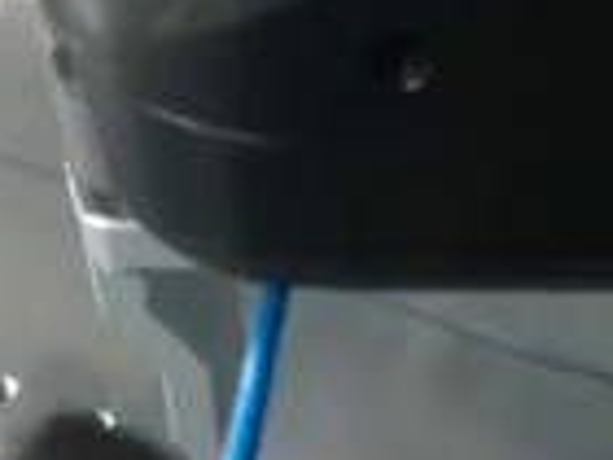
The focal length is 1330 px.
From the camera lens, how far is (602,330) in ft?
1.095

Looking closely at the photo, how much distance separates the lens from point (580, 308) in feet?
1.108

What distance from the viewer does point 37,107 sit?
0.337 meters

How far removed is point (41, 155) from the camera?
325mm

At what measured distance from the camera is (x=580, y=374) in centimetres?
31.9

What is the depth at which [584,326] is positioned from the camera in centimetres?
33.3

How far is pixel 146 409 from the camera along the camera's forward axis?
273mm

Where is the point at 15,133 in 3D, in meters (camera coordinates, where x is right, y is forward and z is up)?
(-0.070, 0.327, 0.023)

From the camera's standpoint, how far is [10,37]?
14.01 inches

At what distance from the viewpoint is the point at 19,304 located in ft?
0.940
